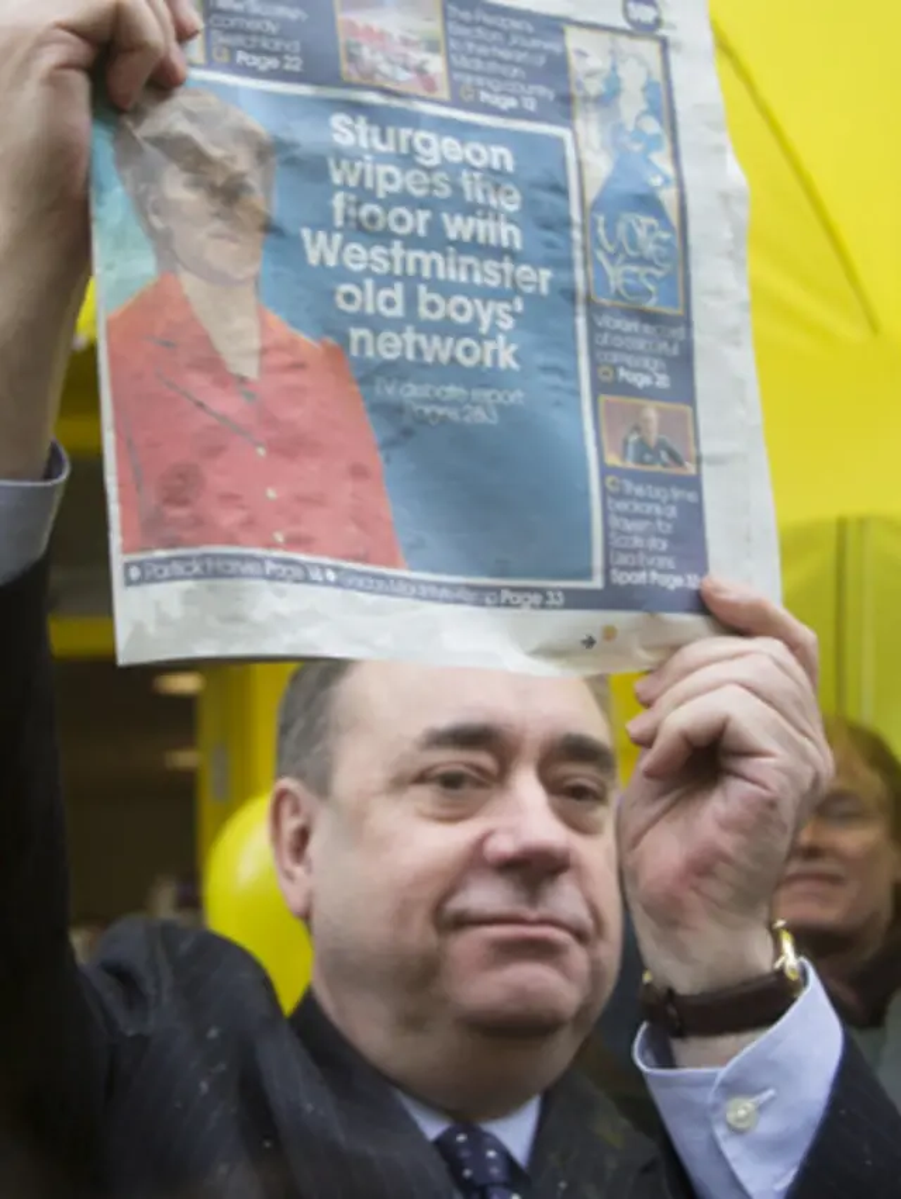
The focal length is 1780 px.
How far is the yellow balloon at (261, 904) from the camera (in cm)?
171.9
